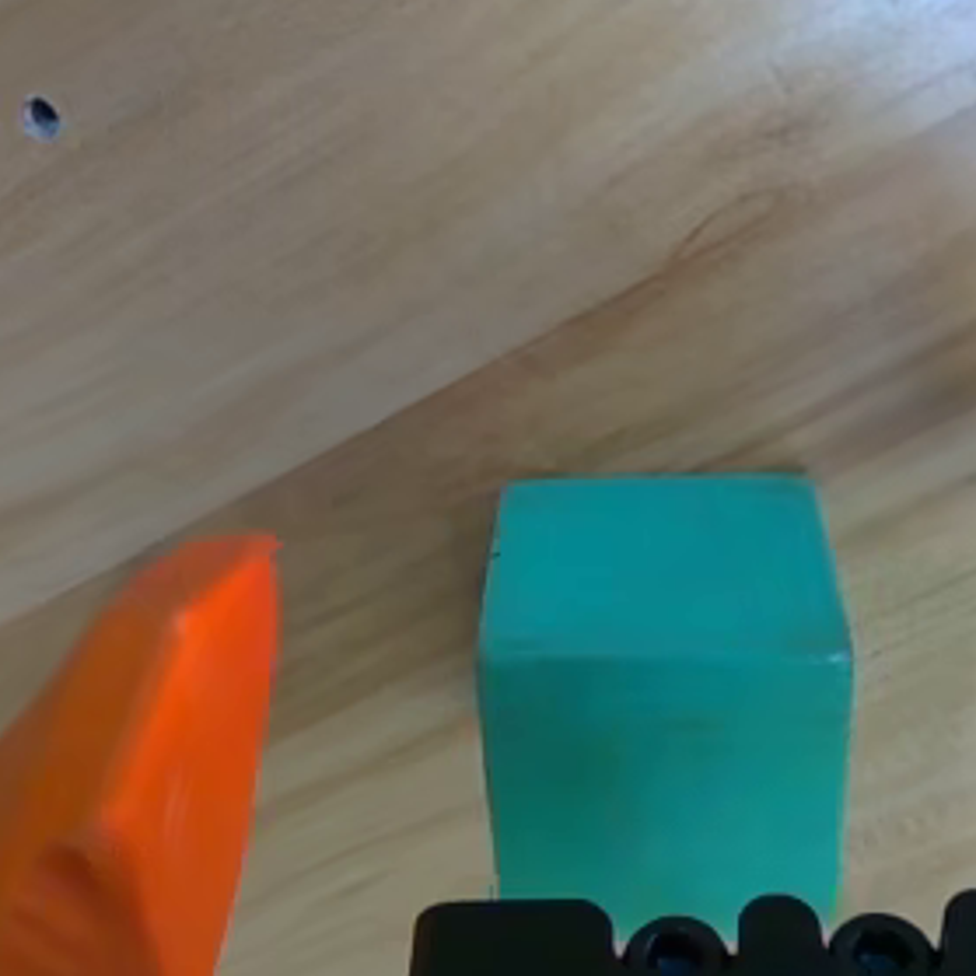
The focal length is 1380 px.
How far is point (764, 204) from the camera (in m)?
0.16
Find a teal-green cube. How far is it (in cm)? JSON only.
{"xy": [662, 617], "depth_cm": 15.2}
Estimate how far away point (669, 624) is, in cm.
15.0
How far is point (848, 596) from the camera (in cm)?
18.9
